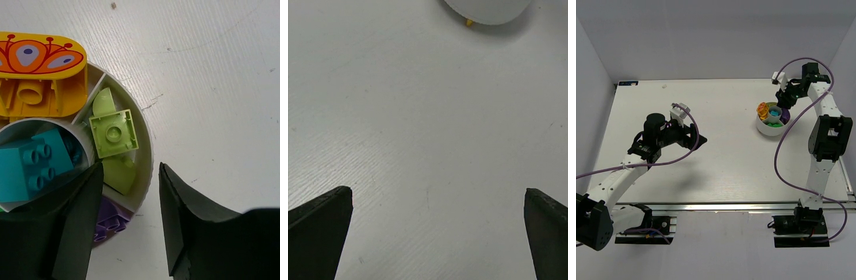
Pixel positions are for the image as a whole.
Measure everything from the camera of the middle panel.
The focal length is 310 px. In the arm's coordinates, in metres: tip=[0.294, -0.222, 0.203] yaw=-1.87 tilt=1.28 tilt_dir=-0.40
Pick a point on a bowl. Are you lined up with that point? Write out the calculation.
Bowl: at (485, 2)
Going straight down, the gripper lands at: (385, 240)
Error right in the image ≈ 0.098 m
Error up in the image ≈ 0.298 m
Image right, in the arm's axes = (cos(yaw), sin(yaw)) = (cos(-1.87), sin(-1.87)) = (-0.295, -0.956)
Image up, in the arm's axes = (-sin(yaw), cos(yaw)) = (0.956, -0.295)
Move = error right × image right + error up × image up = 0.098 × (-0.295, -0.956) + 0.298 × (0.956, -0.295) = (0.256, -0.182) m
Target = tip + move = (0.294, -0.222) + (0.256, -0.182) = (0.550, -0.404) m
Length of the move = √(0.256² + (-0.182)²) = 0.314 m
Lined up (within 0.02 m)? 0.314 ≥ 0.02, so no
